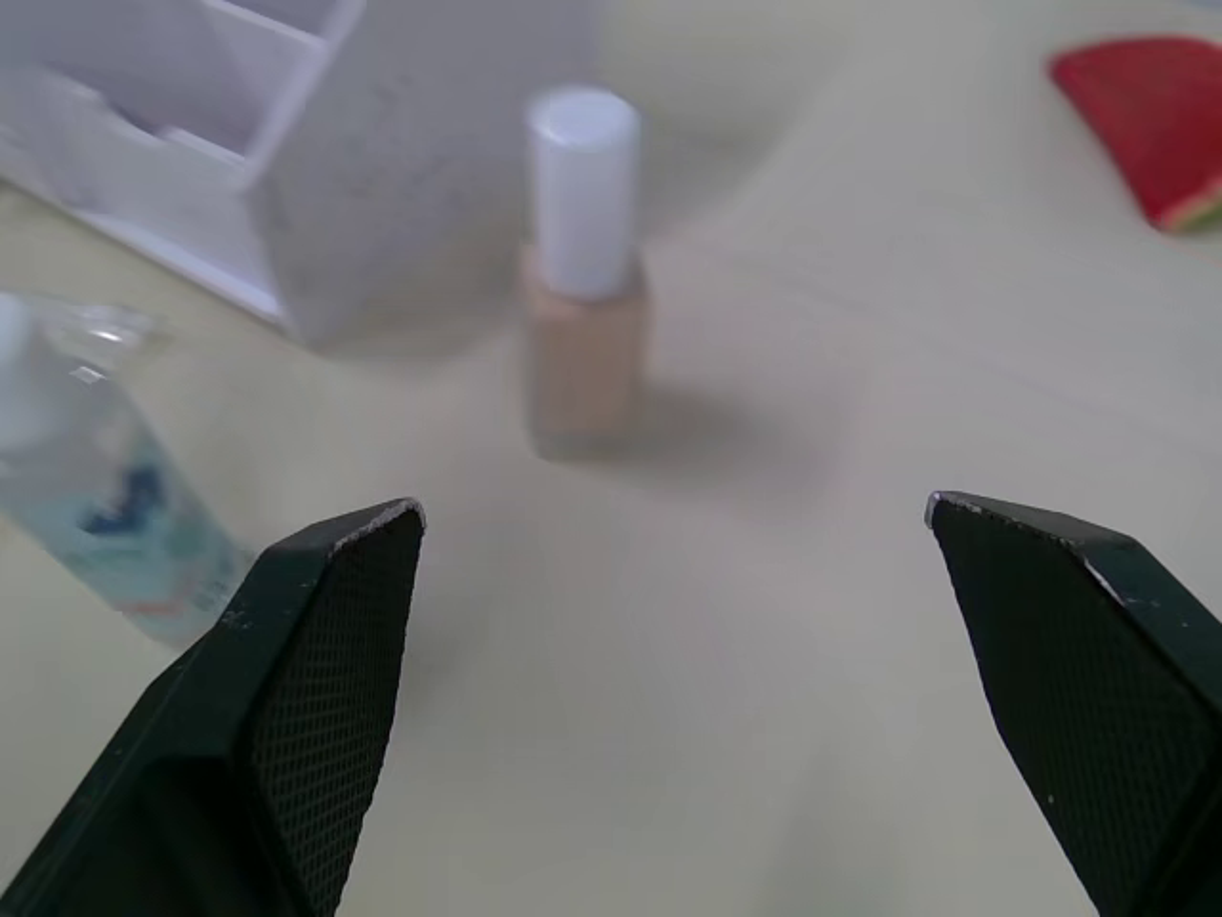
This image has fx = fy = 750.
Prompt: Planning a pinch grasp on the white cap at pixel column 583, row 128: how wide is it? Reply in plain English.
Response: About 0.9 inches.

